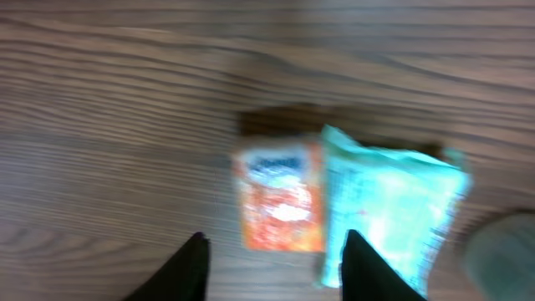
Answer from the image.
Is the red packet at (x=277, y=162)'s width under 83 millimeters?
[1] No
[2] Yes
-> [2] Yes
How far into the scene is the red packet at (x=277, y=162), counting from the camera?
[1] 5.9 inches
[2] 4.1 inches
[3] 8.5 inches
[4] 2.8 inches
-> [1] 5.9 inches
